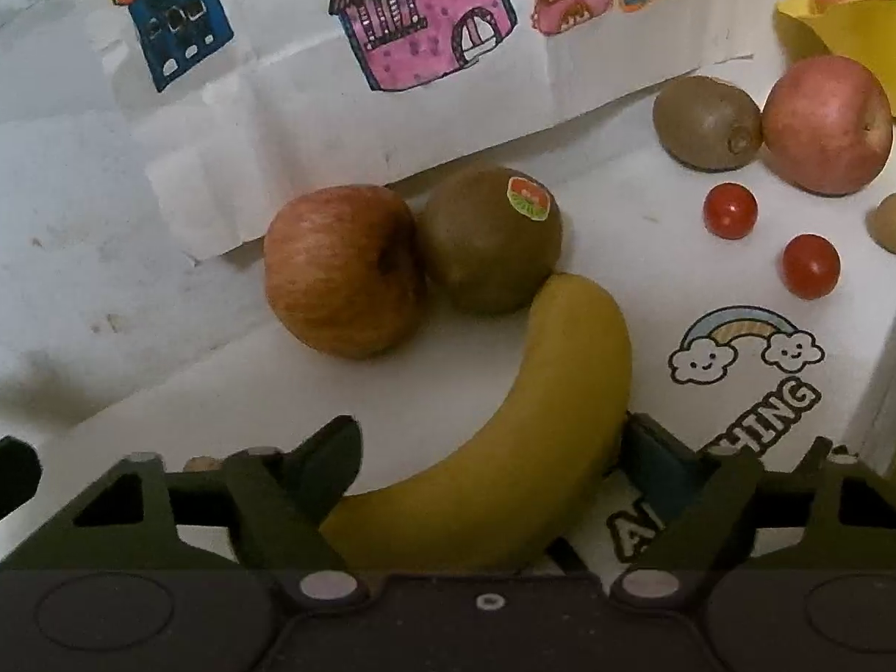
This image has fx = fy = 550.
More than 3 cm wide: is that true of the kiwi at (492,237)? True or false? True.
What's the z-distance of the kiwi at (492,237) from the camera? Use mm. Depth: 195 mm.
